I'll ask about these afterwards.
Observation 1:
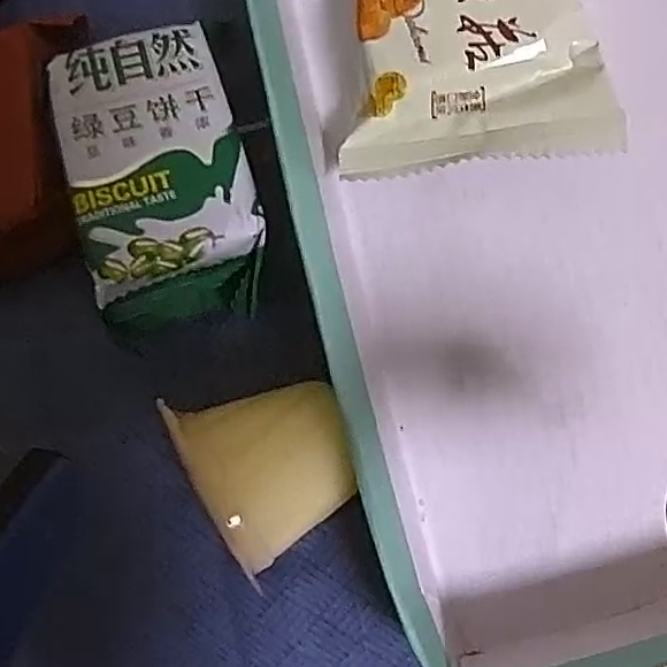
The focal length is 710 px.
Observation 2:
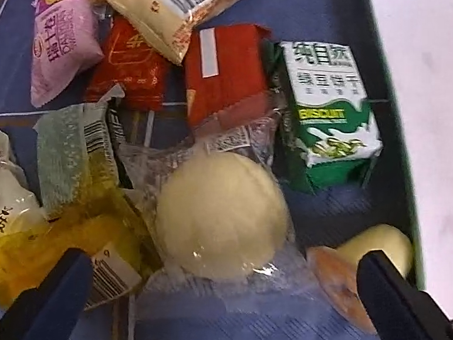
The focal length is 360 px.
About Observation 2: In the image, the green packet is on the right.
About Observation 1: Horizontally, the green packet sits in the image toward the left.
